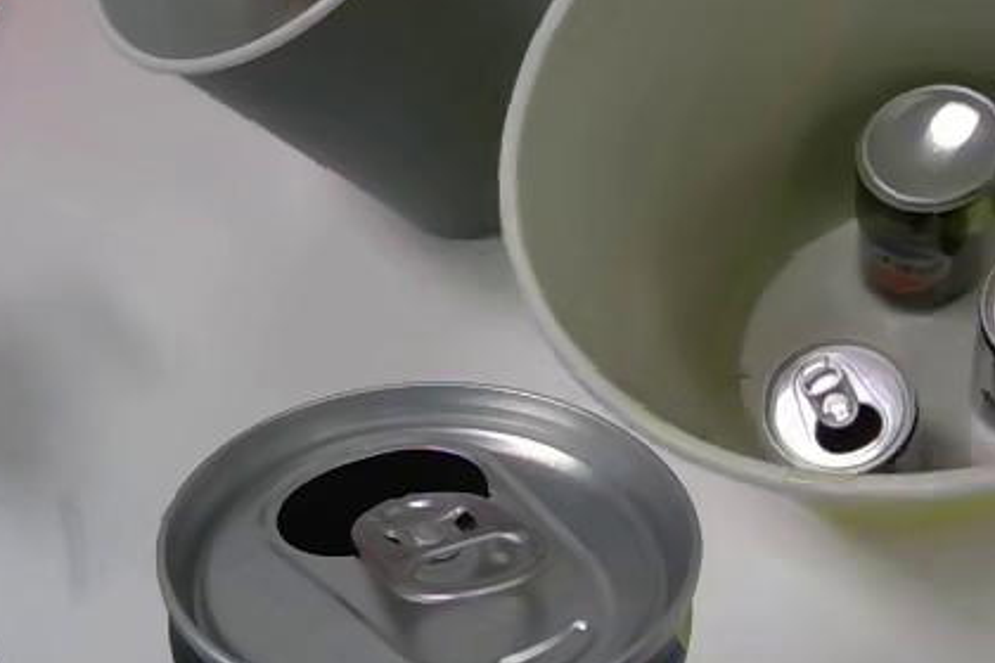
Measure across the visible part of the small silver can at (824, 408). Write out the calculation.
Actual size ≈ 5.1 cm
Endpoints: (766, 408), (915, 408)
Size in the image = 915 - 766 = 149 px
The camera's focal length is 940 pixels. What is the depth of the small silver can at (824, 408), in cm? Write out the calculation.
Depth = focal length · actual size / size in the image = 940 · 5.1 / 149 = 32.2 cm
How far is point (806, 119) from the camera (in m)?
0.38
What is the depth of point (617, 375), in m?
0.27
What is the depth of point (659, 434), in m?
0.23
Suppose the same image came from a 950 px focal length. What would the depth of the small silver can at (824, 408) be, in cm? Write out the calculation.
Depth = focal length · actual size / size in the image = 950 · 5.1 / 149 = 32.5 cm
